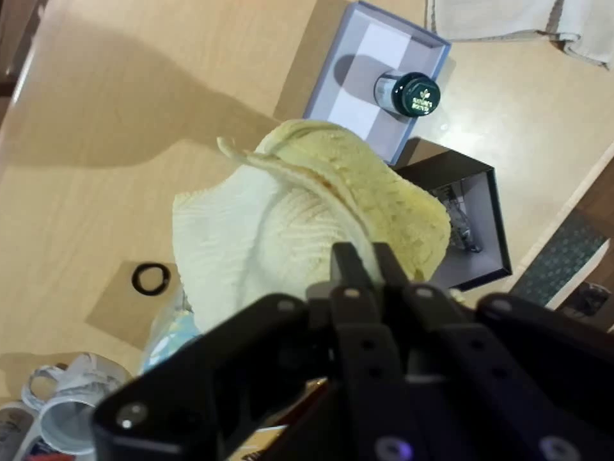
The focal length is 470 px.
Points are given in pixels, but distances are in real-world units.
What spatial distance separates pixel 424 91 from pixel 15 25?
2.430ft

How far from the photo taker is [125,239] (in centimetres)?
63.5

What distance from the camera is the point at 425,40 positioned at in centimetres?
58.2

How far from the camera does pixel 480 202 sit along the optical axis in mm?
628

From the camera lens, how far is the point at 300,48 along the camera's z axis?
58.3 cm

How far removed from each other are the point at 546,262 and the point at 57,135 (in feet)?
3.521

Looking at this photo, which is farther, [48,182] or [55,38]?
[48,182]

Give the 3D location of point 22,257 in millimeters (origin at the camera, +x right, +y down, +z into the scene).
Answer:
(-391, 37, 624)

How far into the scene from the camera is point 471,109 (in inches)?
25.40

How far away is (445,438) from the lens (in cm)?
8.3

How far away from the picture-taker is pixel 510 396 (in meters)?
0.083

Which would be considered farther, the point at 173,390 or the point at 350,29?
the point at 350,29

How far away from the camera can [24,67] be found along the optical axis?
1.789 ft

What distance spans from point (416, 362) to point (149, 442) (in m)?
0.075

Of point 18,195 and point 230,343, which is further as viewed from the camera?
point 18,195

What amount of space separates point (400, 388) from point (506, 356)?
0.026m

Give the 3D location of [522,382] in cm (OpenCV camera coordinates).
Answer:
(3.9, 2.8, 8.9)

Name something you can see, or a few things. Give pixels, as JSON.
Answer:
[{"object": "towel", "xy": [232, 236]}]
